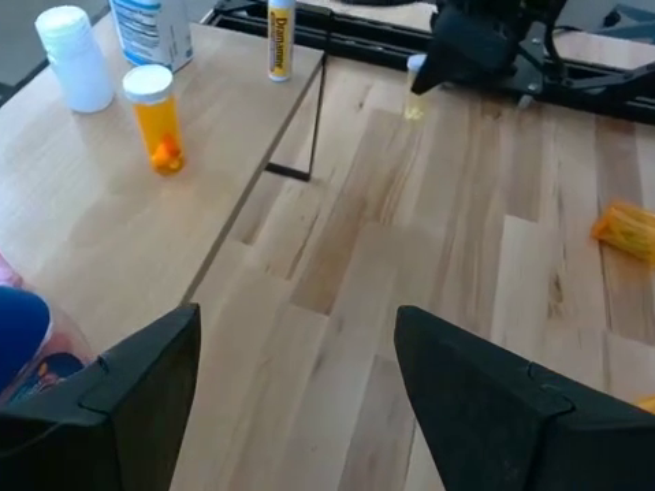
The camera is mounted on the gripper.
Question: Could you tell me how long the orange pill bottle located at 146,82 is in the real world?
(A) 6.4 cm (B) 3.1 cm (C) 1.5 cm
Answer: (A) 6.4 cm

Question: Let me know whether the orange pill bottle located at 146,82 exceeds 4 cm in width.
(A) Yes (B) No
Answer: (B) No

